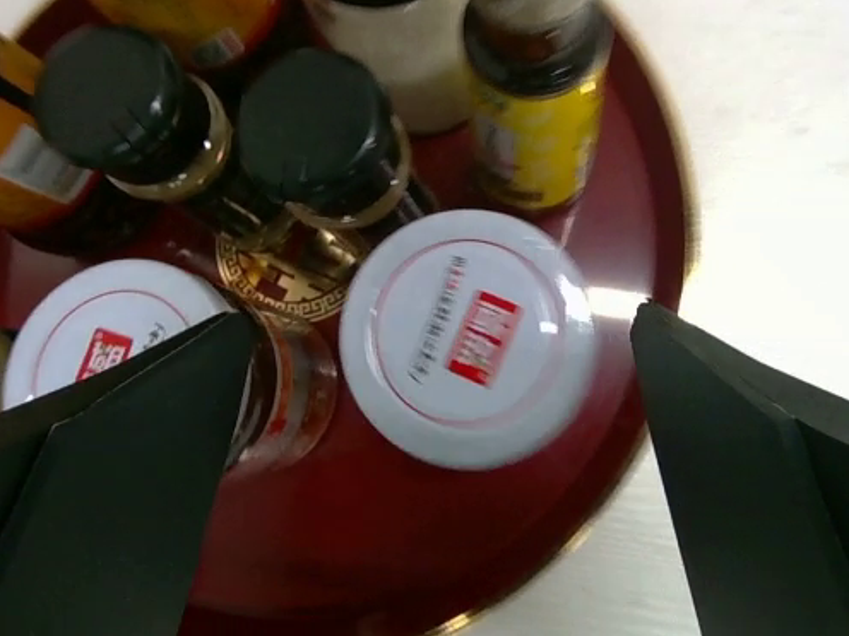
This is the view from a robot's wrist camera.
the white-lidded jar at x=468, y=334 distance to camera	0.158 m
estimated width of the white-lidded jar at x=468, y=334	0.060 m
the small yellow-labelled bottle at x=536, y=31 ↔ the white-lidded jar at x=468, y=334 distance	0.070 m
the small yellow-labelled bottle at x=536, y=31 vs the red tray at x=353, y=544 closest	the small yellow-labelled bottle
